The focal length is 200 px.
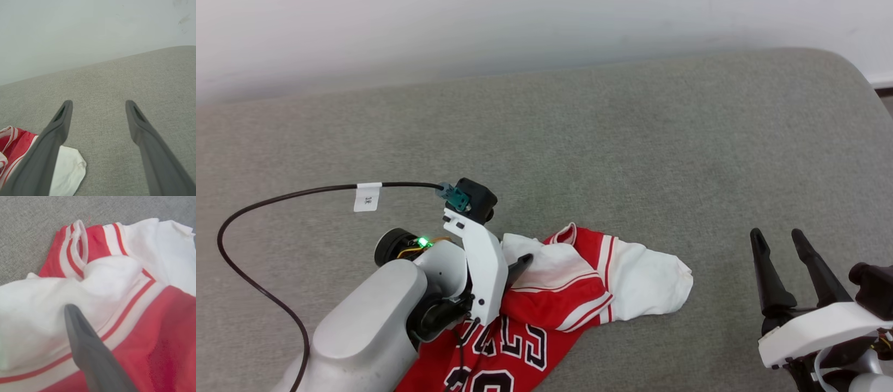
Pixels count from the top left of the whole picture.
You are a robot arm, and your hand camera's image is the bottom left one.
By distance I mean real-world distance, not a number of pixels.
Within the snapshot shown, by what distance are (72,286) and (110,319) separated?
0.04 metres

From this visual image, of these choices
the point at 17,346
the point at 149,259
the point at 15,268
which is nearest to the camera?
the point at 17,346

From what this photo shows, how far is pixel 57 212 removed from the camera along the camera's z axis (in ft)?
0.58

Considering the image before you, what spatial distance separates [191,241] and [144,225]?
66 millimetres

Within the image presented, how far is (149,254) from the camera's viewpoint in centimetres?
18.8

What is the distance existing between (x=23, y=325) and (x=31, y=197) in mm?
124

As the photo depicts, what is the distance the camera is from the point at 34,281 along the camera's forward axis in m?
0.11

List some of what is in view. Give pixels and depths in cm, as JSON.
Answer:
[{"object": "white sleeve", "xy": [40, 290], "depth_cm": 10.7}]

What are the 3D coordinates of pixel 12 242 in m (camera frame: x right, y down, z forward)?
(-0.067, -0.043, 0.148)

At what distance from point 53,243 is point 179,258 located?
4.90 inches

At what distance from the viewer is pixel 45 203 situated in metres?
0.17

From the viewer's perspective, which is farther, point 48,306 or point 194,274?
point 194,274

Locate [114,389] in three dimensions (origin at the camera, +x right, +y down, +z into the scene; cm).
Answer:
(0.5, 3.0, 6.5)

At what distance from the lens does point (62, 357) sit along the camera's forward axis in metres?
0.12

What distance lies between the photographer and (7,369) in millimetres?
107

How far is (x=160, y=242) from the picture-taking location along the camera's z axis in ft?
0.69

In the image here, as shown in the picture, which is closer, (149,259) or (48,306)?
(48,306)

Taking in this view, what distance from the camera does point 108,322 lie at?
0.447 ft
